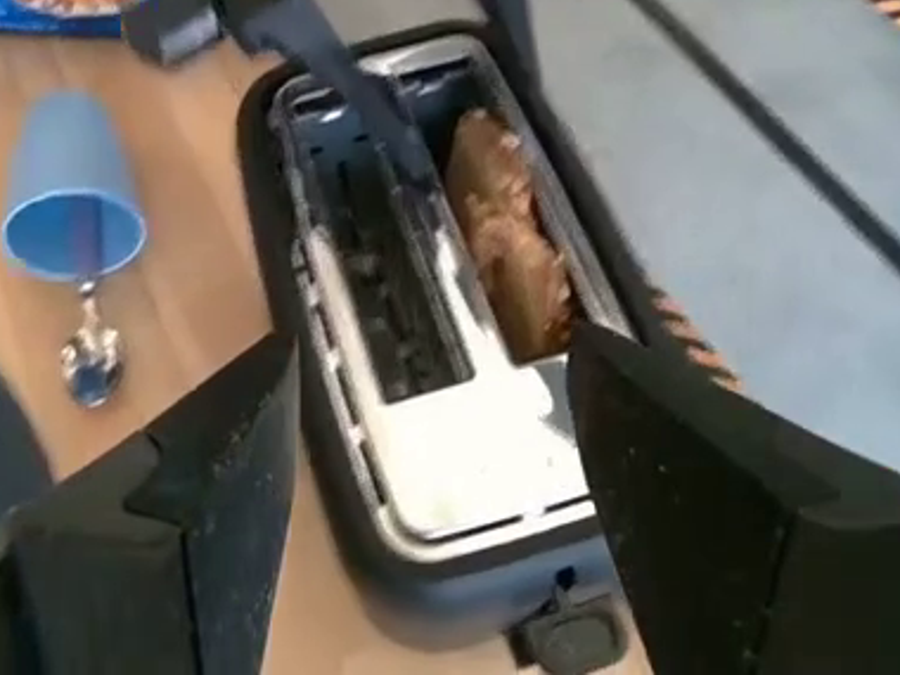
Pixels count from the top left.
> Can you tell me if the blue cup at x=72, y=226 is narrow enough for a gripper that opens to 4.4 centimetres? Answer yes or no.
No
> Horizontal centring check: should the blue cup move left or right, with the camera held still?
right
